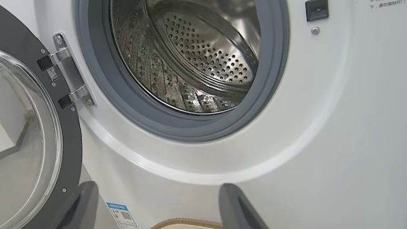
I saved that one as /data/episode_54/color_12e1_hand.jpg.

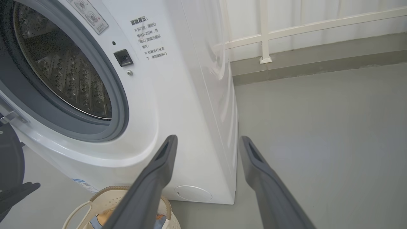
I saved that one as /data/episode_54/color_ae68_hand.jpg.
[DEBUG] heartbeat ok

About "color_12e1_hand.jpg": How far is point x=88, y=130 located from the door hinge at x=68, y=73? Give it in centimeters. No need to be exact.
About 12 cm.
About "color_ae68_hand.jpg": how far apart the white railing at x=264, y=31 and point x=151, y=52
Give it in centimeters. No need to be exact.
My estimate is 87 cm.
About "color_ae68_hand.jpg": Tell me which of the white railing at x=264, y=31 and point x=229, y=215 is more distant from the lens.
It's the white railing at x=264, y=31.
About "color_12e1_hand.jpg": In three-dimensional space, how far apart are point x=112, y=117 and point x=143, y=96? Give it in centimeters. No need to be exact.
approx 7 cm
